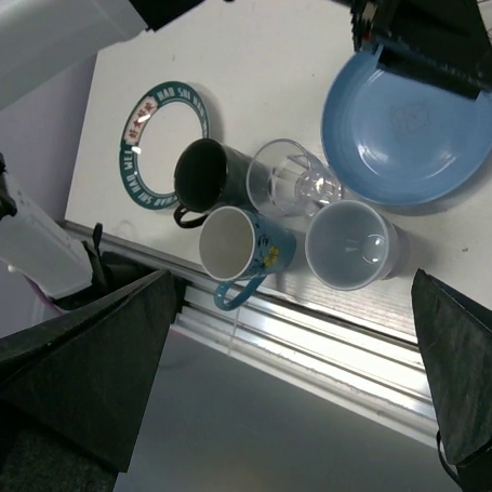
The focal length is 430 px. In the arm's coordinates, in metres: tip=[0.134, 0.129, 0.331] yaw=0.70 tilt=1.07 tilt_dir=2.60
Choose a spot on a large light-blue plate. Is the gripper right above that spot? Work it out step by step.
Large light-blue plate: pixel (403, 140)
Spot straight below the gripper: (472, 276)
Error right in the picture ≈ -0.066 m
Error up in the picture ≈ 0.152 m
Picture right, in the arm's axes = (cos(yaw), sin(yaw)) = (cos(0.70), sin(0.70)) = (0.765, 0.644)
Picture up, in the arm's axes = (-sin(yaw), cos(yaw)) = (-0.644, 0.765)
Move = error right × picture right + error up × picture up = -0.066 × (0.765, 0.644) + 0.152 × (-0.644, 0.765) = (-0.148, 0.074) m
Goal = tip + move = (0.134, 0.129) + (-0.148, 0.074) = (-0.014, 0.203) m
Distance to move = √((-0.148)² + 0.074²) = 0.165 m
Lined up (within 0.02 m)? 0.165 ≥ 0.02, so no
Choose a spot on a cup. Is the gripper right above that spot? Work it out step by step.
Cup: pixel (228, 246)
Spot straight below the gripper: (472, 276)
Error right in the picture ≈ -0.251 m
Error up in the picture ≈ 0.036 m
Picture right, in the arm's axes = (cos(yaw), sin(yaw)) = (cos(0.70), sin(0.70)) = (0.765, 0.644)
Picture up, in the arm's axes = (-sin(yaw), cos(yaw)) = (-0.644, 0.765)
Move = error right × picture right + error up × picture up = -0.251 × (0.765, 0.644) + 0.036 × (-0.644, 0.765) = (-0.215, -0.134) m
Goal = tip + move = (0.134, 0.129) + (-0.215, -0.134) = (-0.081, -0.005) m
Distance to move = √((-0.215)² + (-0.134)²) = 0.253 m
Lined up (within 0.02 m)? 0.253 ≥ 0.02, so no
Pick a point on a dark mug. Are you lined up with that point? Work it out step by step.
Dark mug: pixel (209, 170)
Spot straight below the gripper: (472, 276)
Error right in the picture ≈ -0.306 m
Error up in the picture ≈ 0.137 m
Picture right, in the arm's axes = (cos(yaw), sin(yaw)) = (cos(0.70), sin(0.70)) = (0.765, 0.644)
Picture up, in the arm's axes = (-sin(yaw), cos(yaw)) = (-0.644, 0.765)
Move = error right × picture right + error up × picture up = -0.306 × (0.765, 0.644) + 0.137 × (-0.644, 0.765) = (-0.322, -0.092) m
Goal = tip + move = (0.134, 0.129) + (-0.322, -0.092) = (-0.188, 0.037) m
Distance to move = √((-0.322)² + (-0.092)²) = 0.335 m
Lined up (within 0.02 m)? 0.335 ≥ 0.02, so no
